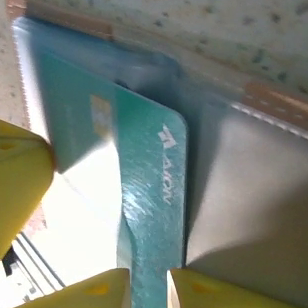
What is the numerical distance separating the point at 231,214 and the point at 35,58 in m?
0.072

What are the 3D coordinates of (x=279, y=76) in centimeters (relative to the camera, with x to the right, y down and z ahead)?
(2.1, -1.3, 6.6)

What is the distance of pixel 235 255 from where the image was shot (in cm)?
8.1

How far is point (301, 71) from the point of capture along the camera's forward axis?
63mm

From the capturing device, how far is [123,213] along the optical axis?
0.348 feet

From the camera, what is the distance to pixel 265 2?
63 millimetres

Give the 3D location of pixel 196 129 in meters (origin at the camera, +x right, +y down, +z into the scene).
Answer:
(0.008, -0.005, 0.078)

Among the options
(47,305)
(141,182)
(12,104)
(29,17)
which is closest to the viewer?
(47,305)

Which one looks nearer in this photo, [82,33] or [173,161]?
[173,161]

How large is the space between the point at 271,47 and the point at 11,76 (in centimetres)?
13.3

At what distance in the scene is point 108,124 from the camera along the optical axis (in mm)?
95

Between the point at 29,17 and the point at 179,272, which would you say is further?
the point at 29,17

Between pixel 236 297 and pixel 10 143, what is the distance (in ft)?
0.249

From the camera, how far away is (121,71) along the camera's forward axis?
0.282 ft

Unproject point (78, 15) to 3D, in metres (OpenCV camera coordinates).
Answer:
(-0.021, -0.039, 0.108)

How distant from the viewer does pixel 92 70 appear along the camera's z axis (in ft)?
0.304

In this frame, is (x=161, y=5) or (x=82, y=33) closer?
(x=161, y=5)

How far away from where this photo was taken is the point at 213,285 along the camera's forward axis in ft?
0.265

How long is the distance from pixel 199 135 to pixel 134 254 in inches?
1.86

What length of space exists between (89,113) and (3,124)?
4.0cm

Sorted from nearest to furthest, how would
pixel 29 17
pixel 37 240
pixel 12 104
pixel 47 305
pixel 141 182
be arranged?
pixel 47 305 < pixel 141 182 < pixel 29 17 < pixel 12 104 < pixel 37 240

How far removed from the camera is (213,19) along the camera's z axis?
7.2 cm
